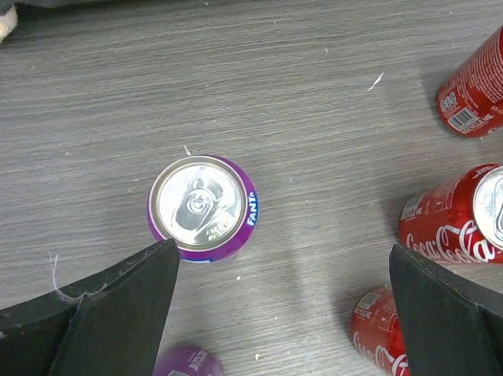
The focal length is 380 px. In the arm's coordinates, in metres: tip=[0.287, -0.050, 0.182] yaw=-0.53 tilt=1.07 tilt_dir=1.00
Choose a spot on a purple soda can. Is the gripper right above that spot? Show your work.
Purple soda can: at (202, 200)
Going straight down, the gripper lands at: (268, 265)
Offset right in the picture: about -0.041 m
Offset up in the picture: about 0.030 m
Picture right, in the arm's axes = (cos(yaw), sin(yaw)) = (cos(-0.53), sin(-0.53)) = (0.863, -0.506)
Picture up, in the arm's axes = (-sin(yaw), cos(yaw)) = (0.506, 0.863)
Move = offset right * picture right + offset up * picture up = -0.041 * (0.863, -0.506) + 0.030 * (0.506, 0.863) = (-0.020, 0.047) m
Goal = tip + move = (0.287, -0.050) + (-0.020, 0.047) = (0.267, -0.003) m
Distance to move = sqrt((-0.020)^2 + 0.047^2) = 0.051 m
Lined up (within 0.02 m)? 0.051 >= 0.02, so no
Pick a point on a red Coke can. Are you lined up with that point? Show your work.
Red Coke can: at (377, 334)
Going straight down, the gripper lands at: (268, 265)
Offset right in the picture: about 0.068 m
Offset up in the picture: about -0.046 m
Picture right, in the arm's axes = (cos(yaw), sin(yaw)) = (cos(-0.53), sin(-0.53)) = (0.863, -0.506)
Picture up, in the arm's axes = (-sin(yaw), cos(yaw)) = (0.506, 0.863)
Move = offset right * picture right + offset up * picture up = 0.068 * (0.863, -0.506) + (-0.046) * (0.506, 0.863) = (0.035, -0.074) m
Goal = tip + move = (0.287, -0.050) + (0.035, -0.074) = (0.322, -0.124) m
Distance to move = sqrt(0.035^2 + (-0.074)^2) = 0.082 m
Lined up (within 0.02 m)? 0.082 >= 0.02, so no
